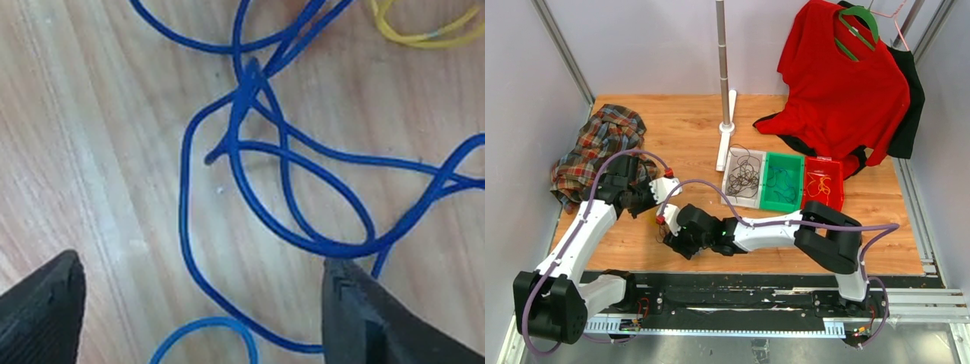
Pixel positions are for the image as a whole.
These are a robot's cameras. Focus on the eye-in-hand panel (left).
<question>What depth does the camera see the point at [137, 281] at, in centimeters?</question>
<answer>17.6 cm</answer>
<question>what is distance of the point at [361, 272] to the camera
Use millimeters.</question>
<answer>139 mm</answer>
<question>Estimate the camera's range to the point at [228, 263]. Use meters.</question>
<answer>0.176 m</answer>
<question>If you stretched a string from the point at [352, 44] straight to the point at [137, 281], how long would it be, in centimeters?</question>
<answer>7.5 cm</answer>
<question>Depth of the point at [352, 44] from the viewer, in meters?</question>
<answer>0.176 m</answer>
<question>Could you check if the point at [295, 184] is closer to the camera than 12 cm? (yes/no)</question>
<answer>No</answer>
